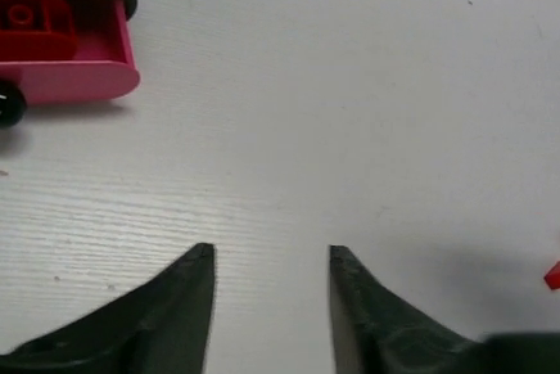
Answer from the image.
Query: Which thirds line could the lowest drawer @ (16, 82) reach without crossing the centre of the frame: left or right?
(a) left
(b) right
Result: a
Query: Should a person facing the camera turn left to look at the lowest drawer @ (16, 82)?
(a) no
(b) yes
Result: a
Query: Assuming x increases rightward, does the red brick @ (19, 25) have a larger x-coordinate than the image's centre pixel?
(a) no
(b) yes
Result: a
